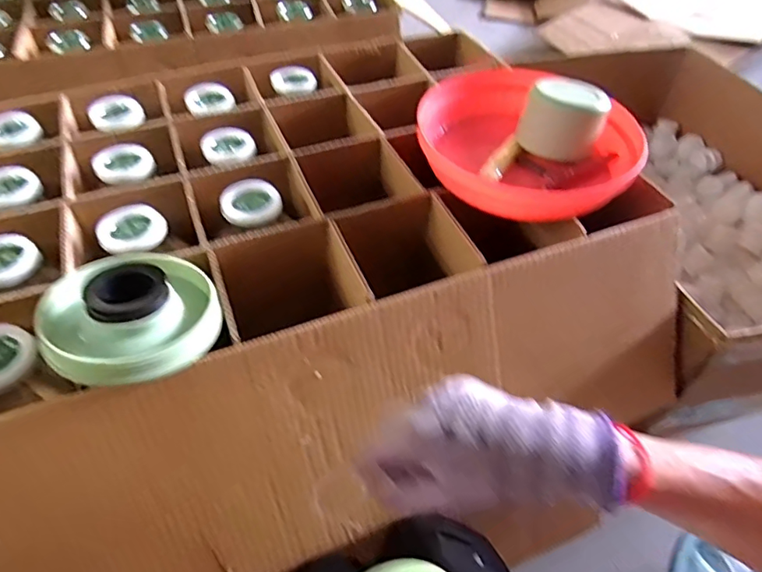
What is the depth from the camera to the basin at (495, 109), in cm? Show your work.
Opposite edges: (419, 146), (648, 146)
True size parallel to the image plane: about 25.3 cm
Size in pixels = 648 - 419 = 229 px
Focal length: about 520 px
Distance from the camera = focal length * true size / size in pixels = 520 * 25.3 / 229 = 57.4 cm
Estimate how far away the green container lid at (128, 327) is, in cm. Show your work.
Opposite edges: (33, 319), (223, 319)
True size parallel to the image plane: about 14.7 cm
Size in pixels = 223 - 33 = 190 px
Distance from the camera = focal length * true size / size in pixels = 520 * 14.7 / 190 = 40.2 cm
